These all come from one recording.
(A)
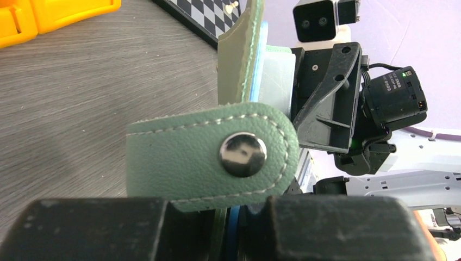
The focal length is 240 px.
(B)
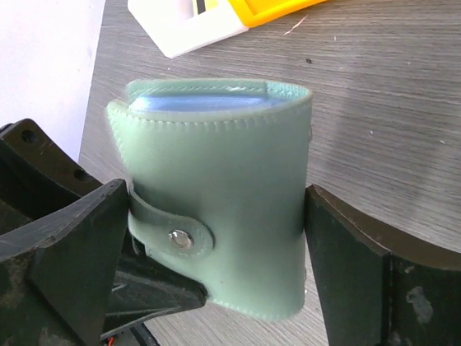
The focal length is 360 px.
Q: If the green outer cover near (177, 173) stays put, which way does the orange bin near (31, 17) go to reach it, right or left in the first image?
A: right
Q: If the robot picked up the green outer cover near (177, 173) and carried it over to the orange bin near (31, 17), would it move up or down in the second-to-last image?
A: up
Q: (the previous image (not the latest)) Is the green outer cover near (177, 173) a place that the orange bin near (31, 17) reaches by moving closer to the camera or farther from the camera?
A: closer
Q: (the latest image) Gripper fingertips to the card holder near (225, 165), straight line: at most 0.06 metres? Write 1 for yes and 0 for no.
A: 1
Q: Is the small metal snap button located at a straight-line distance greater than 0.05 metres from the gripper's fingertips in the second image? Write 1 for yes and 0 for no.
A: 0
